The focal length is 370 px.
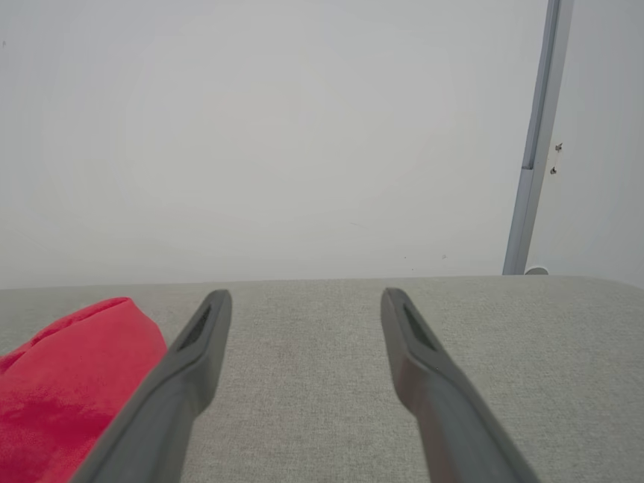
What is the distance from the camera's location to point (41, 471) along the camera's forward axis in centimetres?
20.4

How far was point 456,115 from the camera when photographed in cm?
55.8

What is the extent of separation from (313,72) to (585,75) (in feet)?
1.41

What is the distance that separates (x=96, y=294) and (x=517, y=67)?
0.66 metres

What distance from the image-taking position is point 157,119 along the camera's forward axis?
1.836 ft

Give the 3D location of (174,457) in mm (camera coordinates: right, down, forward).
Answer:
(-28, 42, 70)

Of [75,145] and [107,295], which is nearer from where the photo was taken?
[107,295]

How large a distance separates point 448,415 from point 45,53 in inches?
27.69

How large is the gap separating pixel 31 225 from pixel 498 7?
828 mm

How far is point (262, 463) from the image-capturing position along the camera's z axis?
24.8 centimetres

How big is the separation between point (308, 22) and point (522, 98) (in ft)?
1.07

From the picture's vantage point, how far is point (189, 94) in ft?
1.79

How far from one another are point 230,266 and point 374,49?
42.1 cm

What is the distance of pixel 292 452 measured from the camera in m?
0.26

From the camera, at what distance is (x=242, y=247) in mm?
649

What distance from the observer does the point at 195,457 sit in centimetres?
25.2

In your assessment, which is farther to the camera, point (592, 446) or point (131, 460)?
point (592, 446)

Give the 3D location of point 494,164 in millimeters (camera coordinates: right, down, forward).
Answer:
(266, -119, 587)

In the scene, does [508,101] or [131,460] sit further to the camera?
[508,101]

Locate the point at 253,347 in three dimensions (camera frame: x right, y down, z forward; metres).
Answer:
(-0.066, 0.102, 0.355)

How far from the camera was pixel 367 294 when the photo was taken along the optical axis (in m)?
0.44

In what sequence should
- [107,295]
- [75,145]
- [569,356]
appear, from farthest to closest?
[75,145]
[107,295]
[569,356]

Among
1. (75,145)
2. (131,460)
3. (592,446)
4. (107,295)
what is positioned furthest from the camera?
(75,145)
